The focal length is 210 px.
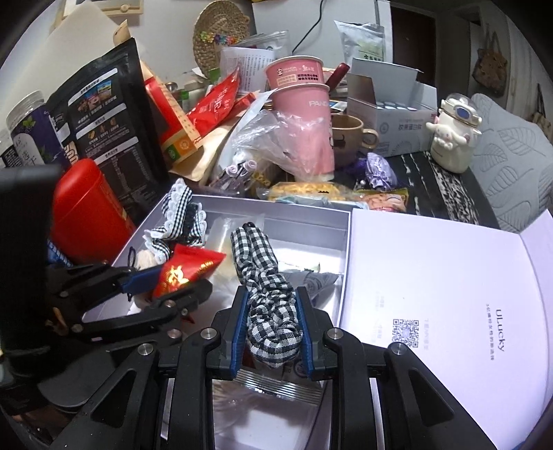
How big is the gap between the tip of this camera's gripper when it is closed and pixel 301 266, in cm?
9.4

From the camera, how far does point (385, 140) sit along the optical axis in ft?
1.064

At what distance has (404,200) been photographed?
0.219 meters

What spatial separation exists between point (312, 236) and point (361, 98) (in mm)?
276

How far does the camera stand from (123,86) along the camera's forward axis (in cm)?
15.9

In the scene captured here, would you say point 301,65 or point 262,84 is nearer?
point 301,65

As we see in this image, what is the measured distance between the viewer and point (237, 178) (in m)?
0.224

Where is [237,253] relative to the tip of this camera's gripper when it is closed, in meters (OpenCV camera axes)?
(-0.024, -0.025, 0.010)

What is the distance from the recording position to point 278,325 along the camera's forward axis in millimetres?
93

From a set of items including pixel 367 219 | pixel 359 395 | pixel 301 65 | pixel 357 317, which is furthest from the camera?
pixel 301 65

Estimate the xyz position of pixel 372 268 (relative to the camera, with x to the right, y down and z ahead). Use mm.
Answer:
(73, 23, 141)

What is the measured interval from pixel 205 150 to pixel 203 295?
7.95 inches

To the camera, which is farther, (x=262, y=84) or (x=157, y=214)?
(x=262, y=84)

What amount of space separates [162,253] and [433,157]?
507 millimetres

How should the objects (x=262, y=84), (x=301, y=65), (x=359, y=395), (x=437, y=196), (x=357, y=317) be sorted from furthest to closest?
(x=262, y=84), (x=437, y=196), (x=301, y=65), (x=357, y=317), (x=359, y=395)

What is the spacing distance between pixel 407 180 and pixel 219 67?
432mm

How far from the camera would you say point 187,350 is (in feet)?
0.218

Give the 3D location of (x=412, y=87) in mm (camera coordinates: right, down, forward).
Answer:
(325, -346, 322)

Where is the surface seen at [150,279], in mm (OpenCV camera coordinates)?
(-96, 34, 146)

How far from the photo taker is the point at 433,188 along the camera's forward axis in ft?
0.942

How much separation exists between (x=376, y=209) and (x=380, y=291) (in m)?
0.109

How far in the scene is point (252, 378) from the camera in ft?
0.345

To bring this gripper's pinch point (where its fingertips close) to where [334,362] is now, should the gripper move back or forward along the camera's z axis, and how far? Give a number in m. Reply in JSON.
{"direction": "back", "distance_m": 0.064}

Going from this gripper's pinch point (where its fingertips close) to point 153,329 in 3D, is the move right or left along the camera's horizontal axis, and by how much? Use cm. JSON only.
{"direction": "left", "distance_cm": 6.6}

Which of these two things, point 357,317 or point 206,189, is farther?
point 206,189

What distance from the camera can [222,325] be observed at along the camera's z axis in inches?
3.36

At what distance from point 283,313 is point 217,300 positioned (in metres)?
0.117
